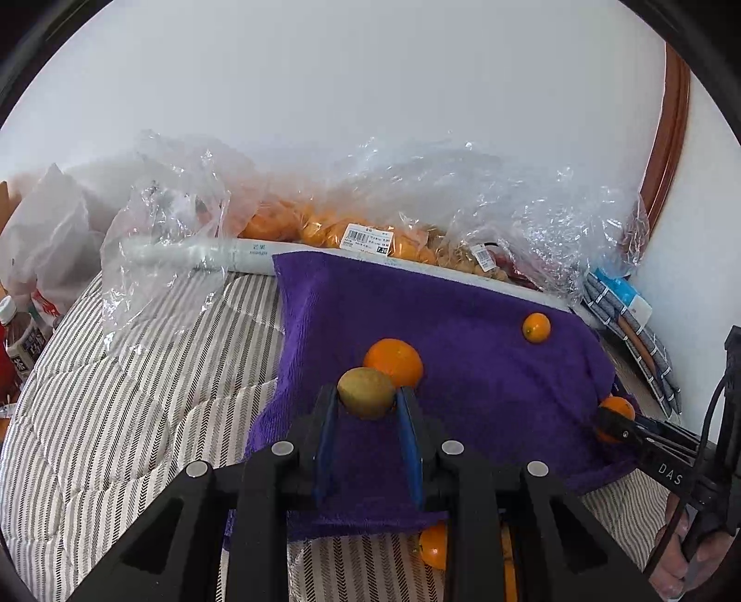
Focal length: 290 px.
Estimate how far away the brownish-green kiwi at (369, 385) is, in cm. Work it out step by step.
Physical size ~ 2.1 cm
Edge pixels: (355, 415), (377, 370)
Size in pixels = sqrt((377 - 355)**2 + (415 - 370)**2) = 50 px
Depth = focal length * physical size / size in pixels = 290 * 2.1 / 50 = 12.2 cm
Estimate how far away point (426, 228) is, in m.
0.36
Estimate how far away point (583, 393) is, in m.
0.23
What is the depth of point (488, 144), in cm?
33.0
